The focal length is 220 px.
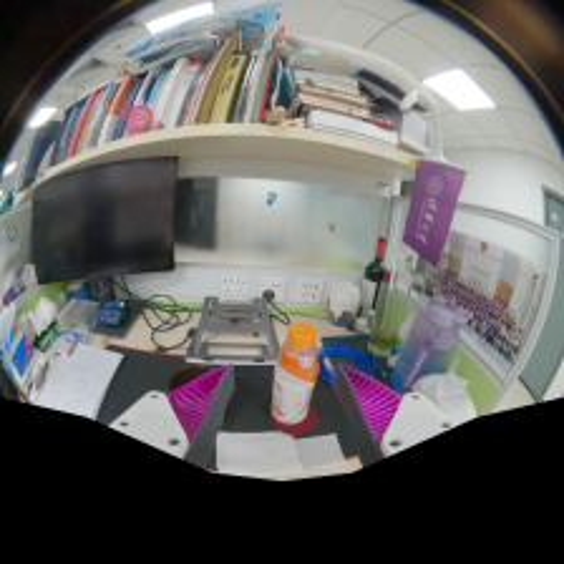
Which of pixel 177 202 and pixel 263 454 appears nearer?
pixel 263 454

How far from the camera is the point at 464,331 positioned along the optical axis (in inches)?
12.06

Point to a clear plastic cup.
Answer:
(429, 338)

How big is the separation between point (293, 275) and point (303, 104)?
1.553 feet

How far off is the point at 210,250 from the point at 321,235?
1.108 ft

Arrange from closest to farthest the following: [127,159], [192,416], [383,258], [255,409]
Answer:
[192,416]
[255,409]
[127,159]
[383,258]

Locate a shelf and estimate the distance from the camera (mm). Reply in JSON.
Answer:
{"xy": [227, 144], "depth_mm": 377}

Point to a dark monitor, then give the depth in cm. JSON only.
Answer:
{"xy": [107, 217], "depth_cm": 41.7}

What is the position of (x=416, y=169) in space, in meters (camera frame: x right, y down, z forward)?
(0.278, -0.231, 0.350)

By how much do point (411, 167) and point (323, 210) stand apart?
30.9 cm

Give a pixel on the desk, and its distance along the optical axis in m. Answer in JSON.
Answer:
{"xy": [227, 341], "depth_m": 0.537}

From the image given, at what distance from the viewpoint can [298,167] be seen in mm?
559

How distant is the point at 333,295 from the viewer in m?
0.62

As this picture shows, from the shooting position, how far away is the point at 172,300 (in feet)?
2.08

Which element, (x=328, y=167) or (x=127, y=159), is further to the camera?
(x=328, y=167)

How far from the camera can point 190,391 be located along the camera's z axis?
0.331 feet

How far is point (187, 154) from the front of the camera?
1.450ft

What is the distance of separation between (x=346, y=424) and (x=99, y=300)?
0.77 meters

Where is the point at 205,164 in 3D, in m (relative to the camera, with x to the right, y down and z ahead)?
(-0.218, -0.323, 0.524)

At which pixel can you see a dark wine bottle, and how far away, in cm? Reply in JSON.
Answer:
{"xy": [381, 273], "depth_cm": 60.8}

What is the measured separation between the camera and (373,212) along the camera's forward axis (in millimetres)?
650

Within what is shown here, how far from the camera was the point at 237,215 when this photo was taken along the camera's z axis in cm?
60.3

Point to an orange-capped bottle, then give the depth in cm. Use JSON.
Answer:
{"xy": [298, 373], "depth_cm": 27.4}
